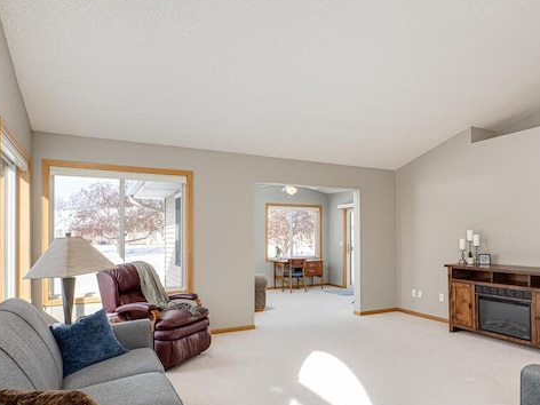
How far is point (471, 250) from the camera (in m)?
5.254
